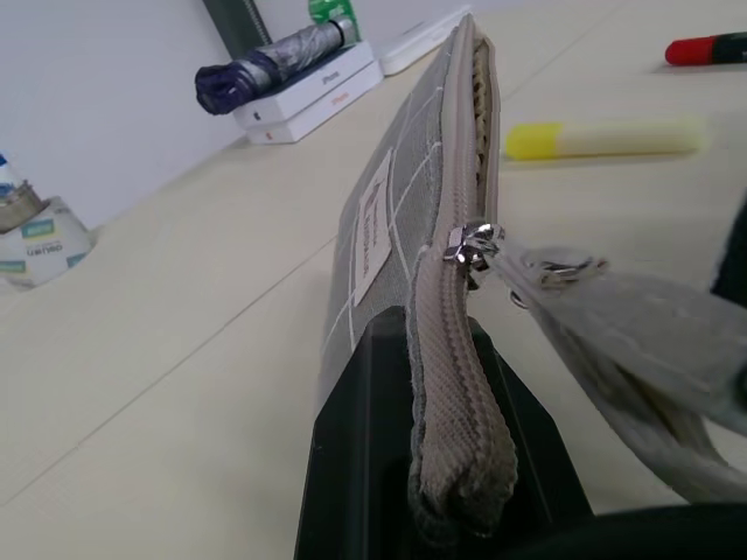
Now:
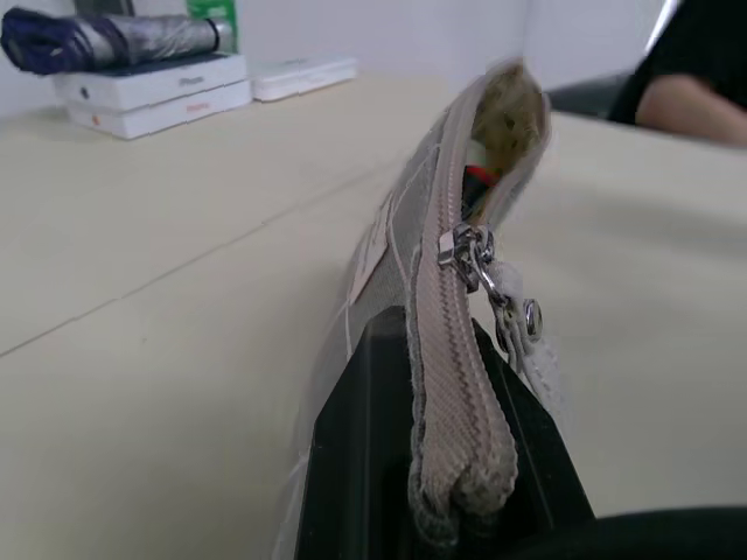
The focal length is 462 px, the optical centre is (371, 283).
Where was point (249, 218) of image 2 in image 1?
hidden
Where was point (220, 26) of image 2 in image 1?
[341, 22]
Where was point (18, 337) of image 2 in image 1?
[264, 290]
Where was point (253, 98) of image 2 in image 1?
[384, 75]
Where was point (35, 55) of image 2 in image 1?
[219, 98]
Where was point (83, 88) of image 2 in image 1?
[255, 112]
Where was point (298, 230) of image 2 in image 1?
hidden
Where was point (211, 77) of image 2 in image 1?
[345, 69]
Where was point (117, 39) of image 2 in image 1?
[269, 64]
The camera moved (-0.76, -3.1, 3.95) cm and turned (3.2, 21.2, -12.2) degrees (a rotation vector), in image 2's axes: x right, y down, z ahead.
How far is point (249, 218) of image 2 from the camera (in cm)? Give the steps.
In image 1: hidden, so can't triangulate
Estimated depth ~ 30.4 cm
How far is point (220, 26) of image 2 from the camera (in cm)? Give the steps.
In image 1: (341, 22)
Lens distortion: small
Corrected for the turn = (341, 22) rotated by (-3.2, -21.2, 12.2) degrees = (221, 18)
Shift in y = 18 - 26 = -8 px, too small to triangulate
Estimated depth ~ 52.2 cm
